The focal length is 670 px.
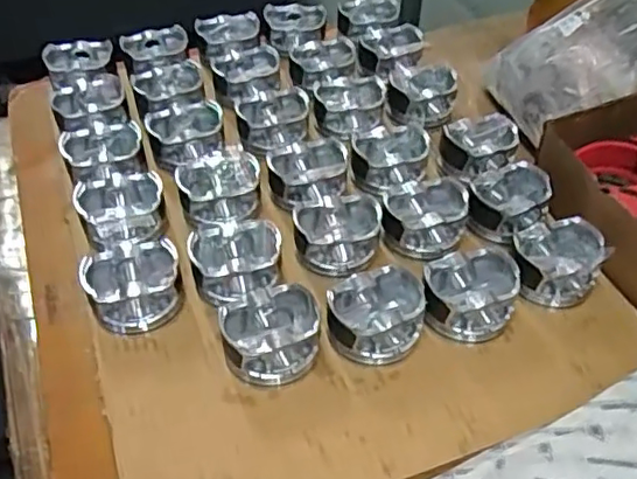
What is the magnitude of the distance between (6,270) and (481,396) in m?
0.459

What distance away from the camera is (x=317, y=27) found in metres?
0.884

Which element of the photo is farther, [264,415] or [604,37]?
[604,37]

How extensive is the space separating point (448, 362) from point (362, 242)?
5.34 inches

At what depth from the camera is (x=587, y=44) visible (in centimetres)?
73.6

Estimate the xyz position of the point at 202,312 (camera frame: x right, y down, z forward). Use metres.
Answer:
(-0.105, 0.066, 0.609)

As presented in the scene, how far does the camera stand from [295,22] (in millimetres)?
891

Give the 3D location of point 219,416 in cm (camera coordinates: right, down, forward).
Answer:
(-7.9, 14.1, 53.7)

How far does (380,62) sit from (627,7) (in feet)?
0.924

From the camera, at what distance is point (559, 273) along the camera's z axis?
1.937 ft

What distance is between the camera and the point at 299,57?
83.0 centimetres

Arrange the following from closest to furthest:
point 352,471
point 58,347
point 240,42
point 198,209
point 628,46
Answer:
point 352,471 < point 58,347 < point 198,209 < point 628,46 < point 240,42

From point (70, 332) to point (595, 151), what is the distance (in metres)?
0.551

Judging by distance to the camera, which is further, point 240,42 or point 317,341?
point 240,42

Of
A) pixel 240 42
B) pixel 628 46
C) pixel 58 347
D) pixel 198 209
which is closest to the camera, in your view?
pixel 58 347

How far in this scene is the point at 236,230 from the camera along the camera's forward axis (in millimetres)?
626

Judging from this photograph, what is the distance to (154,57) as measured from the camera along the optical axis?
834 millimetres

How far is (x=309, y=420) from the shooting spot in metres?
0.531

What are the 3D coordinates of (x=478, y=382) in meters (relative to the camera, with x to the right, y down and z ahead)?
(0.136, 0.121, 0.570)

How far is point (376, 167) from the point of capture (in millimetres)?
701

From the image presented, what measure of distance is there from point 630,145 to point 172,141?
1.587ft

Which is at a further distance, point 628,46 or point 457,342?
point 628,46

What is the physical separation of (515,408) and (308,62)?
48.0 centimetres
